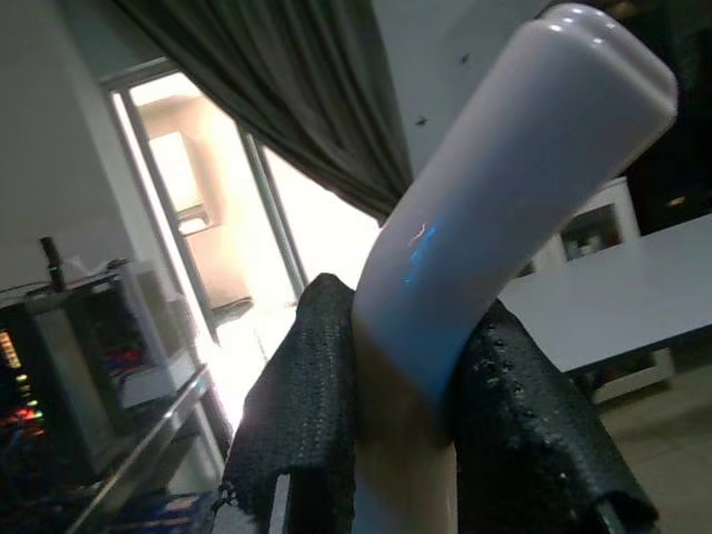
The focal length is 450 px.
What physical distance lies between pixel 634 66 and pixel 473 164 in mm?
25

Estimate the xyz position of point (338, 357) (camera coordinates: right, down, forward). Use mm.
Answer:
(-2, 13, 64)

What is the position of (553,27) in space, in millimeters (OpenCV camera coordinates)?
(28, -33, 62)

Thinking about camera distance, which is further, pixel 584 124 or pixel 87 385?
pixel 87 385

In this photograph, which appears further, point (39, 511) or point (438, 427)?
point (39, 511)

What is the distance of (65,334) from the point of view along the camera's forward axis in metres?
0.908

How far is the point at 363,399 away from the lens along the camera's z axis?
0.076m

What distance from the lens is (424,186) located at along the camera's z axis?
72 millimetres

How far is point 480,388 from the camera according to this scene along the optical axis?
0.213ft

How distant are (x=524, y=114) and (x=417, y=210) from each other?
20 mm

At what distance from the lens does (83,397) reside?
2.981ft

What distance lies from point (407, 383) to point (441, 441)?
0.014 metres

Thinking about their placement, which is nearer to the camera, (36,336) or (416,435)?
(416,435)

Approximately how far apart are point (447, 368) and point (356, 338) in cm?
1.5

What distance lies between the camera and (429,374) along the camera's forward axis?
0.073 metres

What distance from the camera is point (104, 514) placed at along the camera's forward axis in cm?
83.6

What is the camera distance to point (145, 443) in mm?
1006

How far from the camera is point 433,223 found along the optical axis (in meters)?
0.068

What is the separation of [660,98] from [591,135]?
0.011 meters

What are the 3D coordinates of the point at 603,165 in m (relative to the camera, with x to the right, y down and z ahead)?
(0.036, -0.014, 0.065)
